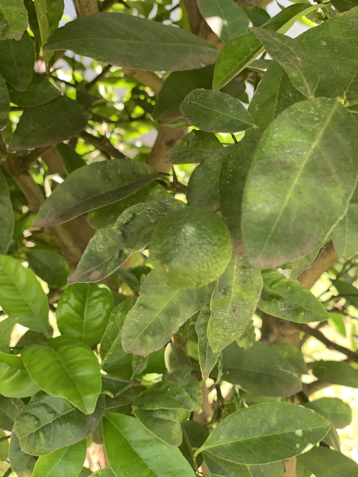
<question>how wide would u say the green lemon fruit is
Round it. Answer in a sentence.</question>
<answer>A gripper closing on the green lemon fruit needs an opening of about 4 centimetres.</answer>
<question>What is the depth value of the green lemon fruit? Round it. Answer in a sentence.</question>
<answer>In this image, the depth of the green lemon fruit is roughly 27 centimetres.</answer>
